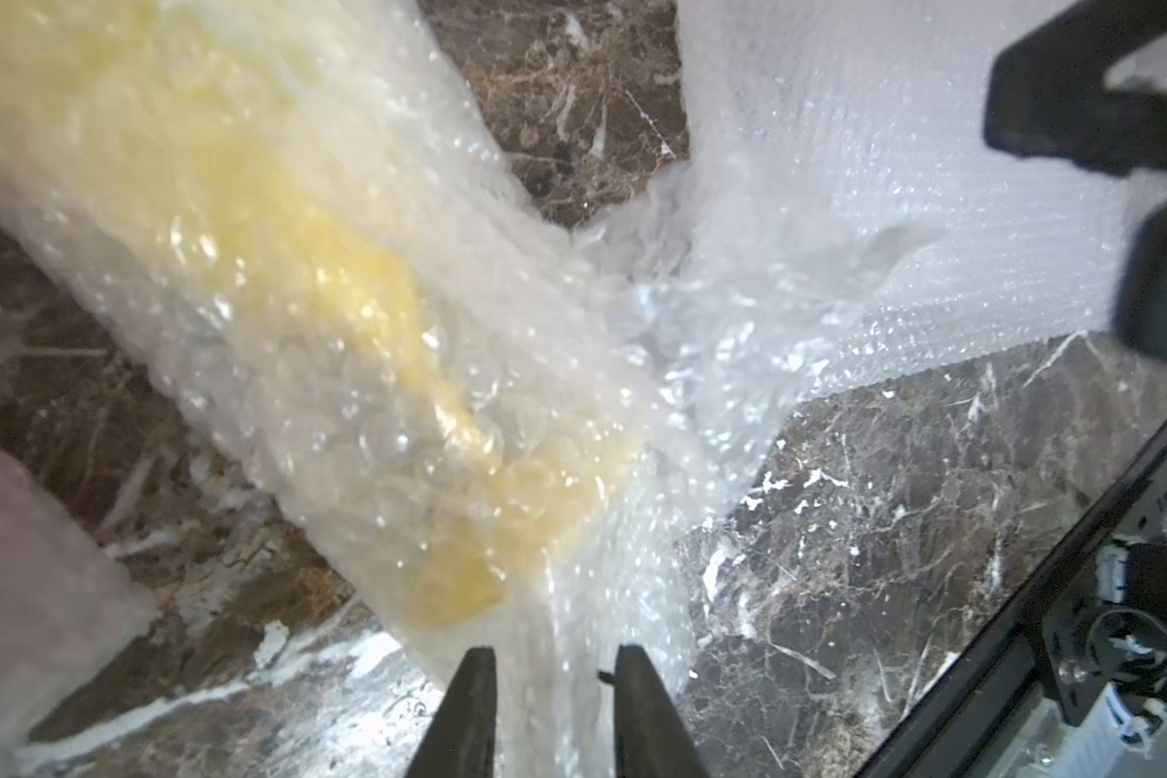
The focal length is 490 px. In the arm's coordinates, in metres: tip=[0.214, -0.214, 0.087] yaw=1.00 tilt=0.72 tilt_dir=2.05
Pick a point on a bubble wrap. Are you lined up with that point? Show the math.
Bubble wrap: pixel (1, 609)
Going straight down, the gripper lands at: (461, 587)
Gap right in the picture ≈ -0.094 m
Gap up in the picture ≈ 0.015 m, ignoring height (the point only appears below the landing spot because of the viewpoint)
Picture right, in the arm's axes = (cos(yaw), sin(yaw)) = (cos(1.00), sin(1.00)) = (0.540, 0.841)
Picture up, in the arm's axes = (-sin(yaw), cos(yaw)) = (-0.841, 0.540)
Move = gap right * picture right + gap up * picture up = -0.094 * (0.540, 0.841) + 0.015 * (-0.841, 0.540) = (-0.063, -0.071) m
Goal = tip + move = (0.214, -0.214) + (-0.063, -0.071) = (0.151, -0.285) m
Length of the move = sqrt((-0.063)^2 + (-0.071)^2) = 0.095 m
Lined up (within 0.02 m)? 0.095 >= 0.02, so no
